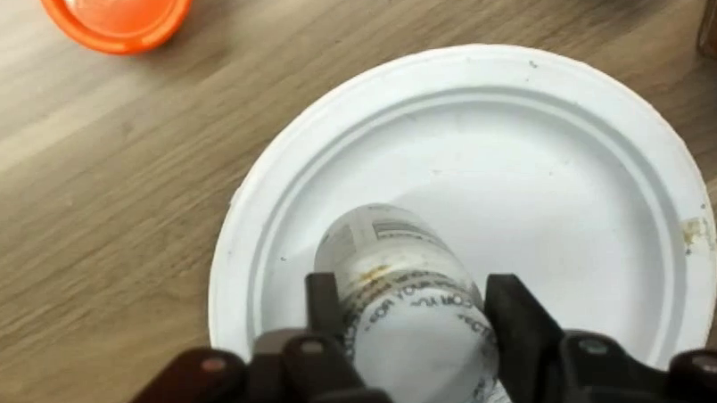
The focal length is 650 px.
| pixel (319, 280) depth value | 0.158 m |
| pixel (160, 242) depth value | 0.276 m |
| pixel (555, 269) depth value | 0.305 m |
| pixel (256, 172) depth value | 0.258 m |
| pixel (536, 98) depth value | 0.271 m |
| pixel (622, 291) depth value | 0.310 m |
